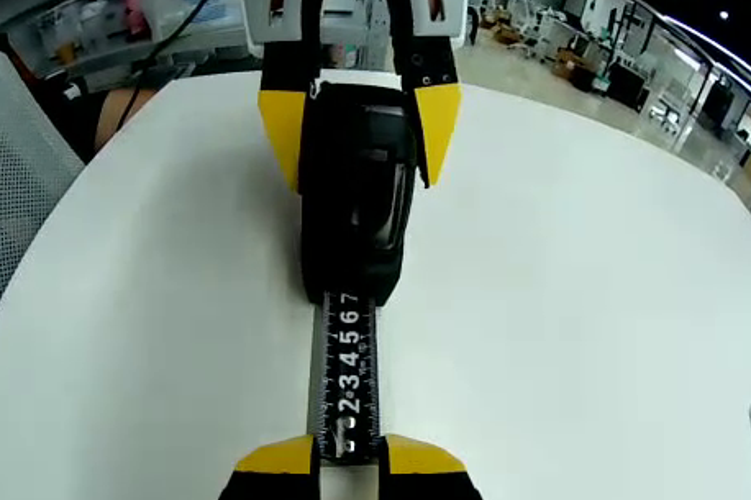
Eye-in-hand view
[INFO] the black tape measure near x=346, y=410 width: 0.022 meters
